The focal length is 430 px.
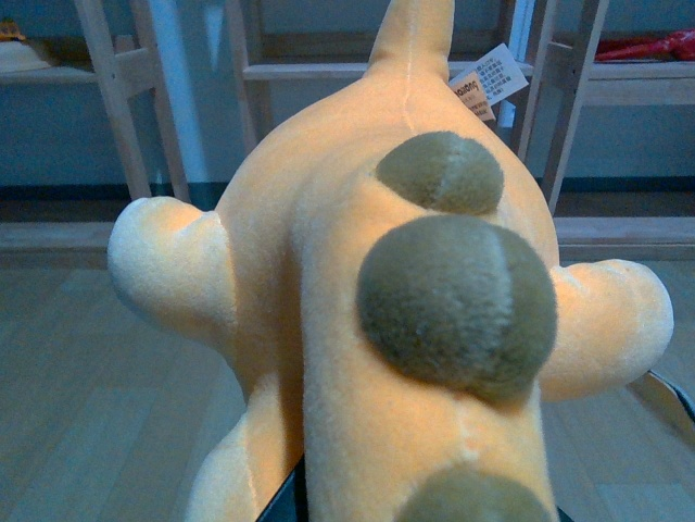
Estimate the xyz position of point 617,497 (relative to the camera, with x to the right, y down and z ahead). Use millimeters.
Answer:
(378, 324, 599)

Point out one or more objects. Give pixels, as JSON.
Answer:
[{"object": "orange-yellow plush animal", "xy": [326, 272]}, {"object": "white tag", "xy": [489, 77]}]

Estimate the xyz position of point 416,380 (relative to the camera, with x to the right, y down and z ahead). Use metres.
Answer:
(0.009, 0.015, 0.056)

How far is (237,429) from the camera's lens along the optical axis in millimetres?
117

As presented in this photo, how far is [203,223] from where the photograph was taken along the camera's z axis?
0.130 metres

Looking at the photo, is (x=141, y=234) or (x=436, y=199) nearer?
(x=436, y=199)

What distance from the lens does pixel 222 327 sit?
12.2 cm

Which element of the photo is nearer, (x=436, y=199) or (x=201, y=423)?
(x=436, y=199)

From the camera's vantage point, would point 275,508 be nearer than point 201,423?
Yes

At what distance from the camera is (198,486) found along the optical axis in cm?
11.0

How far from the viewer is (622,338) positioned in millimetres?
123

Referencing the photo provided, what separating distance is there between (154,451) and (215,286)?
68.5cm

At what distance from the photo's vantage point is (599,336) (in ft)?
0.399

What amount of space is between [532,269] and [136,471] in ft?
2.485

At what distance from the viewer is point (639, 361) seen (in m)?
0.125

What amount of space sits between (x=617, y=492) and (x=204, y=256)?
0.720 metres

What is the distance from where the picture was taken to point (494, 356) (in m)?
0.051

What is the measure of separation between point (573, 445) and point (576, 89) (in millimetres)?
708
